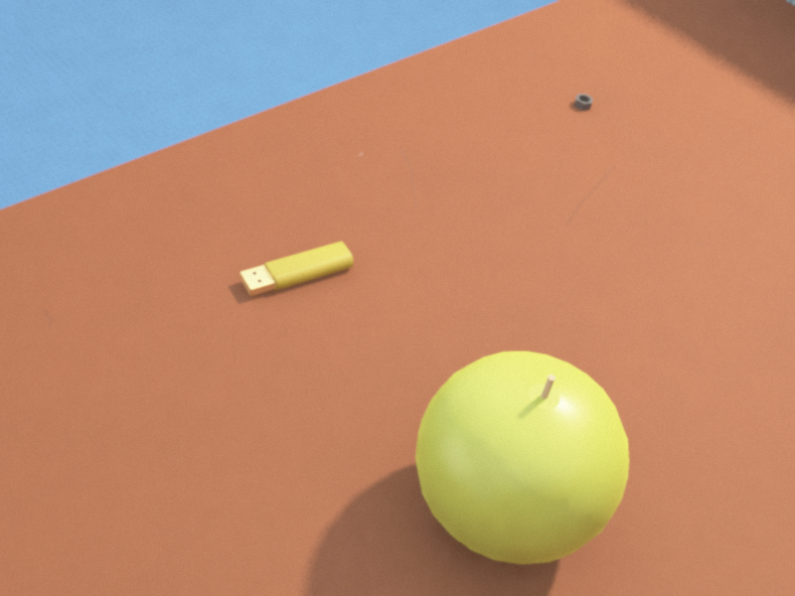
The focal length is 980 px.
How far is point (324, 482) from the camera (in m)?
0.381
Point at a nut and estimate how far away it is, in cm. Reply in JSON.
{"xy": [583, 101], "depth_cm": 58.0}
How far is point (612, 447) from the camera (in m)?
0.334
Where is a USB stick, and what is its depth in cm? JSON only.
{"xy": [297, 268], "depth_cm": 44.7}
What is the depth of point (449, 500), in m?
0.334
